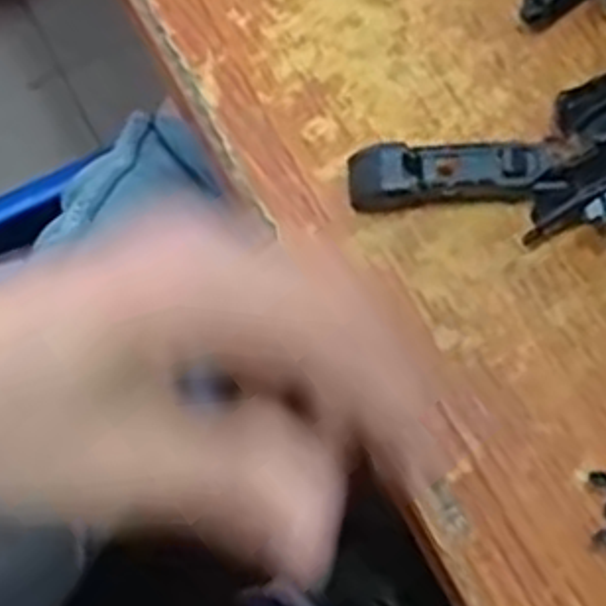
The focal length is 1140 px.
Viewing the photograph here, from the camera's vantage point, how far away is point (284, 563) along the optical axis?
23.0 centimetres

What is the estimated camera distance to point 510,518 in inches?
13.23

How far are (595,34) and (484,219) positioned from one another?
7.7cm

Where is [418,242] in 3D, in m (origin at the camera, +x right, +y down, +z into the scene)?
(0.036, -0.019, 0.357)

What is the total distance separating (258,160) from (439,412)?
0.320ft

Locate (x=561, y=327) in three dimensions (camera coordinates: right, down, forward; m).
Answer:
(0.081, 0.008, 0.352)

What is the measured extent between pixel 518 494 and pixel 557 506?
0.48 inches

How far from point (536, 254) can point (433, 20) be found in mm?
87

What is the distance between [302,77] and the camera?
14.51 inches

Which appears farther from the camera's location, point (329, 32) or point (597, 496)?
point (329, 32)

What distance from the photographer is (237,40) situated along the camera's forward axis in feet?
1.216

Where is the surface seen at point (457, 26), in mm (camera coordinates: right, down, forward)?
(52, -93, 377)

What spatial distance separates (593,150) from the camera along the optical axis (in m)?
0.348

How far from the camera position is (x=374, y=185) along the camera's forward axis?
1.148 ft

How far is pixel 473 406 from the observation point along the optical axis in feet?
1.130

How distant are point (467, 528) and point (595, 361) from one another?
66 millimetres

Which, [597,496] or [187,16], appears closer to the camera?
[597,496]

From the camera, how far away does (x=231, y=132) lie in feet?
1.195

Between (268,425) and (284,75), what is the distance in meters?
0.161

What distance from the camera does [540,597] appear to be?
33.1cm
